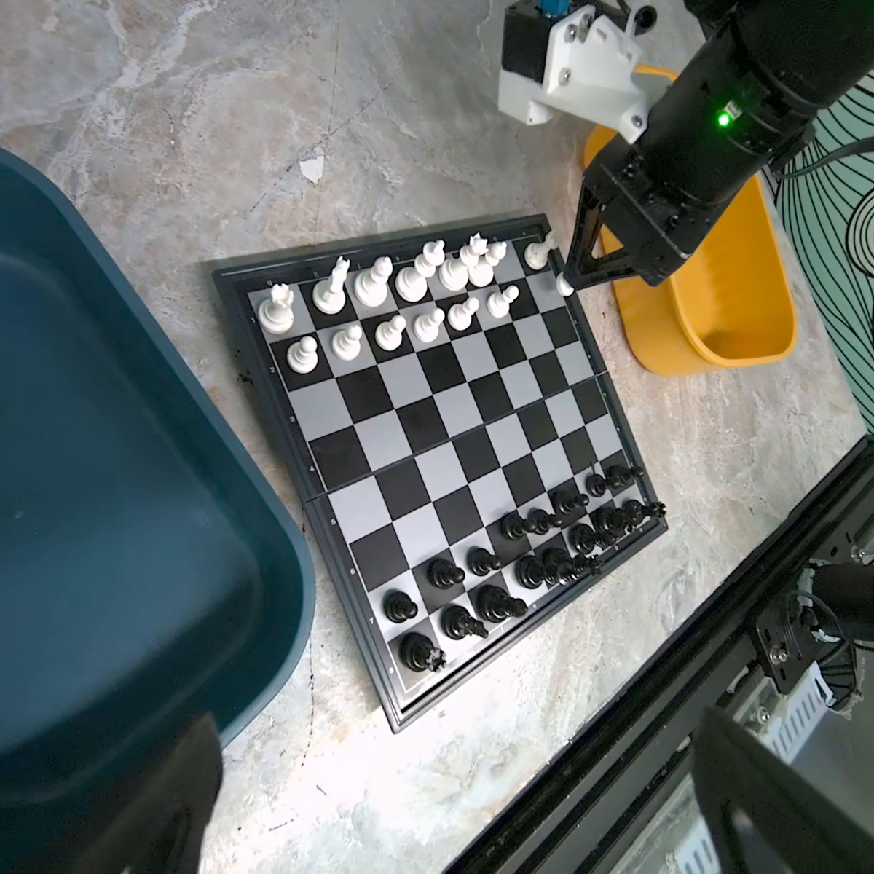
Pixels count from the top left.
Which way would you flick the small white scrap at (313, 168), right or left from the camera's view, to widen its gap to the white pawn at (564, 285)?
left
If I widen the canvas only on the side opposite where the small white scrap at (313, 168) lies relative to the gripper, do I extend the left or right edge?
right
